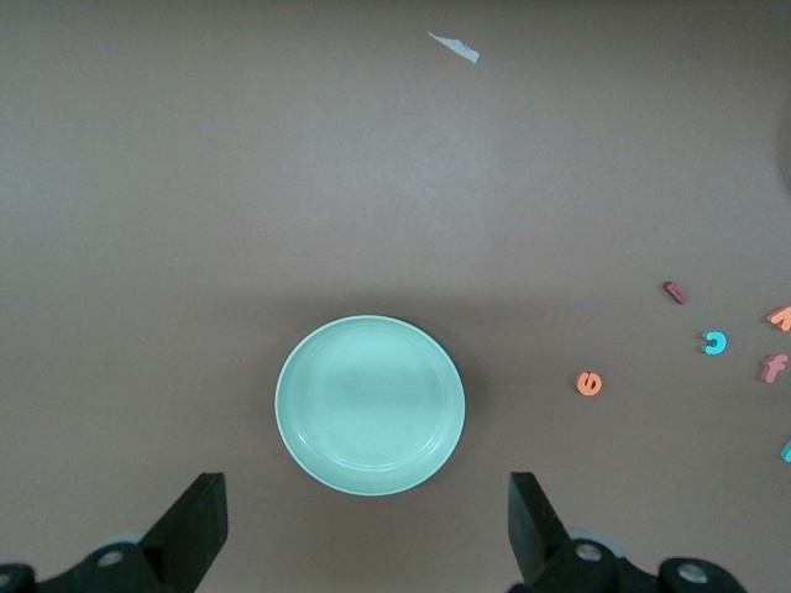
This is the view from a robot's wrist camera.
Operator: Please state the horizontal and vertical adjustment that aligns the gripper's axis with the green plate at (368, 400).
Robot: 0.9 inches to the left, 3.0 inches down
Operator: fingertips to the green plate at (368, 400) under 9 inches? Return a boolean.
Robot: false
